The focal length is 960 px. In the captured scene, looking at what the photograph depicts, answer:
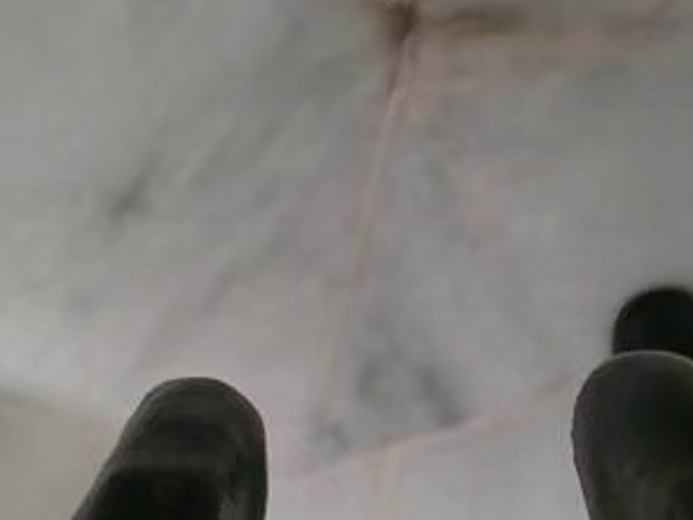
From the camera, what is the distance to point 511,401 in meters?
0.634

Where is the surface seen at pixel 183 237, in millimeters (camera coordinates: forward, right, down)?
(664, -112, -14)

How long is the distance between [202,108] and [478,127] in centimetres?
18.5

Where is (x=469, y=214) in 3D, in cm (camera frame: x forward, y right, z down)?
(63.3, 8.1, -2.8)

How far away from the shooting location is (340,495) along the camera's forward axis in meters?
0.654

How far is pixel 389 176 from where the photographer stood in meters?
0.640

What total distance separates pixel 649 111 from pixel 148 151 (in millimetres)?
331

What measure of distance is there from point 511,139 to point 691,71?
11.8 cm

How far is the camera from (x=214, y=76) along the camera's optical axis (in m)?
0.654

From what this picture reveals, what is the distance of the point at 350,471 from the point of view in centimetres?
65.2

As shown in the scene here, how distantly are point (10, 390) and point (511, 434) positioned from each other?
36.3cm

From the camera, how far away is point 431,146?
635mm

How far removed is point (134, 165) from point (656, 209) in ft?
1.146

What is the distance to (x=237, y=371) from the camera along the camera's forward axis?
2.168ft

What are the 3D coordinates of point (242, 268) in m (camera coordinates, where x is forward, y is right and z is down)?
(0.658, -0.071, 0.007)

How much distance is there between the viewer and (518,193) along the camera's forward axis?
2.060 ft

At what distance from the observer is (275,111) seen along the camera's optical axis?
2.130 ft

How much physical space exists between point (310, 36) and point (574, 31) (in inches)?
6.67
